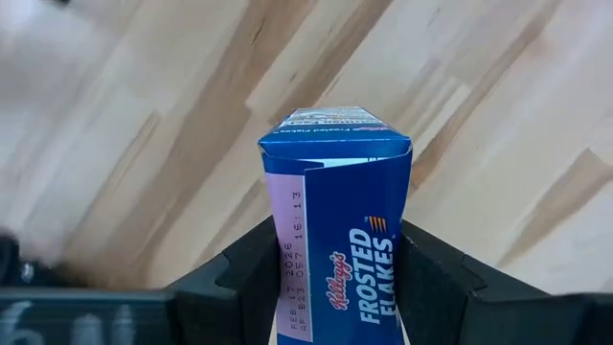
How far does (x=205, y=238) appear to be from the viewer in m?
0.257

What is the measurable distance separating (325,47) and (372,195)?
18.4cm

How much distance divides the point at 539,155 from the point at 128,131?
0.324m

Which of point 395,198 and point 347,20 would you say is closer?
point 395,198

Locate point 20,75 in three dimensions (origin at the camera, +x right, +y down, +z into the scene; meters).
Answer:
(-0.233, -0.080, 0.248)

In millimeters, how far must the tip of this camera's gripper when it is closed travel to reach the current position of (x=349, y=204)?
29

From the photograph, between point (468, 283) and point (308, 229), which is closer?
point (468, 283)

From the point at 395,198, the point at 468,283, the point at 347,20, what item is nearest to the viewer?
the point at 468,283

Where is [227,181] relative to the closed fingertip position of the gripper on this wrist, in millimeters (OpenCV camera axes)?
(-76, -14, 141)

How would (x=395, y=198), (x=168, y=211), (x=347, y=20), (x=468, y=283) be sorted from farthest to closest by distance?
(x=168, y=211), (x=347, y=20), (x=395, y=198), (x=468, y=283)

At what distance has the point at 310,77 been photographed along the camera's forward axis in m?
0.238

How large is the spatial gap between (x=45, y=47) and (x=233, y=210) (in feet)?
0.648

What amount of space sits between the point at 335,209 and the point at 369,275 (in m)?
0.022

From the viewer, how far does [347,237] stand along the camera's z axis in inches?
3.35

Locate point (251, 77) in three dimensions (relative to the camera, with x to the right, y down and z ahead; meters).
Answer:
(-0.044, -0.076, 0.240)

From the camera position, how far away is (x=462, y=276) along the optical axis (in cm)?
6.4

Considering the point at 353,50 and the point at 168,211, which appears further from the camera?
the point at 168,211

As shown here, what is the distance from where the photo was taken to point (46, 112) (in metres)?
0.251

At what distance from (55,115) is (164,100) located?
9.3 centimetres

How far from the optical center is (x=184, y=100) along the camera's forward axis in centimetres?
24.4

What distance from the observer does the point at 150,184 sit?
253 mm

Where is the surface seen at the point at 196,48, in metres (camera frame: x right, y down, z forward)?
(-0.087, -0.098, 0.239)

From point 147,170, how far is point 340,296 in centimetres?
21.8

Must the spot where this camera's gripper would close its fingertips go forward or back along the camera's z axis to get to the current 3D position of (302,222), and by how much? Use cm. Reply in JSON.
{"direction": "back", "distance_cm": 2.4}

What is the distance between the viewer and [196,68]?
0.241m

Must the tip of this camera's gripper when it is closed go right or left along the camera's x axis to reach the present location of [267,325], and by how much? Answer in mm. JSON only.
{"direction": "left", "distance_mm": 21}

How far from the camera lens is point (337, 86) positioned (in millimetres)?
238
